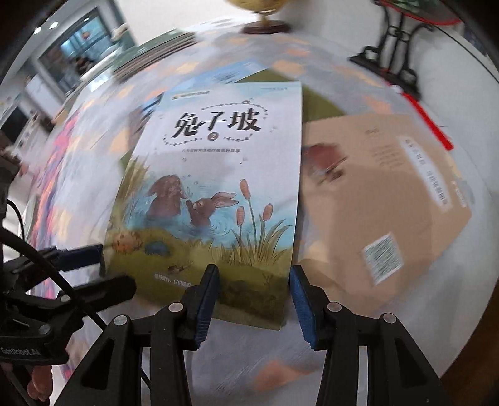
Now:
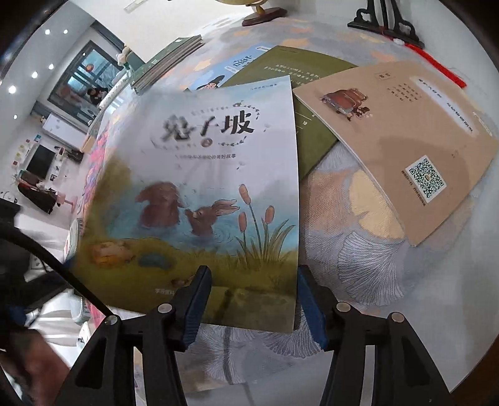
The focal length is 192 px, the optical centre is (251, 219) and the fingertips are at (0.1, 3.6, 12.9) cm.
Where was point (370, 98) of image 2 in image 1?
[350, 158]
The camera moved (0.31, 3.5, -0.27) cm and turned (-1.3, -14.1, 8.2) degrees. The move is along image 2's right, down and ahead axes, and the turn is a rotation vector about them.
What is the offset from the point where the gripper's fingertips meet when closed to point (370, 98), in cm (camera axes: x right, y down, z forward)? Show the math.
In image 1: (350, 158)
Lens distortion: too large to triangulate
Depth by eye ≈ 11.0 cm
Right of the camera ≈ 9.7 cm
Down from the camera ≈ -9.8 cm
From the fingertips = (right, down, depth) - fingertips = (9.7, -9.8, 11.0) - (0.1, 3.6, 12.9) = (9.6, -13.4, -1.9) cm
Between the fingers? no
